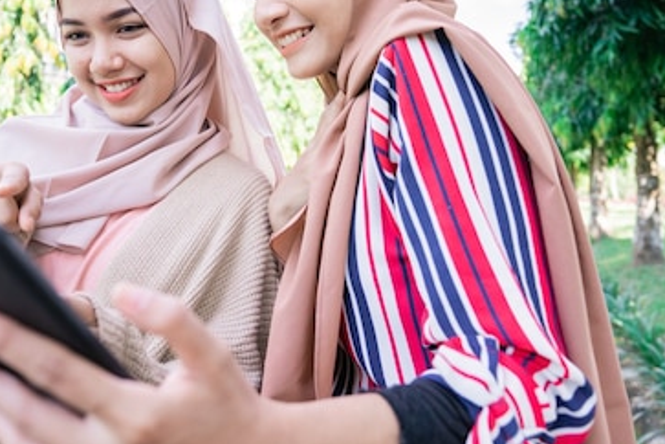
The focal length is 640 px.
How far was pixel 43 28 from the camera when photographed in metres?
7.96

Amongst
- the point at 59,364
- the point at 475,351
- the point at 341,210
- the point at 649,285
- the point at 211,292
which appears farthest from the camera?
the point at 649,285

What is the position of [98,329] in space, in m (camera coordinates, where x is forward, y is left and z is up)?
(1.06, 0.38, -0.17)

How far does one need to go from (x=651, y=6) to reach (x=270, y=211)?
5325 millimetres

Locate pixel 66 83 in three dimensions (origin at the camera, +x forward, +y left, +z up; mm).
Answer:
(7480, 3140, 1639)

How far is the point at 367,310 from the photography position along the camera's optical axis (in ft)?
3.32

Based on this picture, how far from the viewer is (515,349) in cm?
80

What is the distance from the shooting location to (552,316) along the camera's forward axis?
0.97 meters

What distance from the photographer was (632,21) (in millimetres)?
5371

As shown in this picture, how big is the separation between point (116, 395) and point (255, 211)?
0.95 metres

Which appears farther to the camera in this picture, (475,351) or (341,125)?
(341,125)

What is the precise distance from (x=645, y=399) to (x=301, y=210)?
424 cm

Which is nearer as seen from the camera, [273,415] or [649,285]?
[273,415]

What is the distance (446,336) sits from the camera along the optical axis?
0.83 meters

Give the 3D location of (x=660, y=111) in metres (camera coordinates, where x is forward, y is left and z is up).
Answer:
(9.17, -4.72, 1.61)

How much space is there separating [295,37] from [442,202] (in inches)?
22.9

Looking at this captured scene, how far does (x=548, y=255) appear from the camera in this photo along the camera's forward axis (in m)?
0.98

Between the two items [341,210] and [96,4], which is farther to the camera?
[96,4]

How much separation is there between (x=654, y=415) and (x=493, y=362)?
412 cm

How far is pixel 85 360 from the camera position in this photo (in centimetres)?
55

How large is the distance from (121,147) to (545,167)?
1.11m

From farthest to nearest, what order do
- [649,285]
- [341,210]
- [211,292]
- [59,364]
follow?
[649,285]
[211,292]
[341,210]
[59,364]

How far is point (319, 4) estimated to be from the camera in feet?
3.93
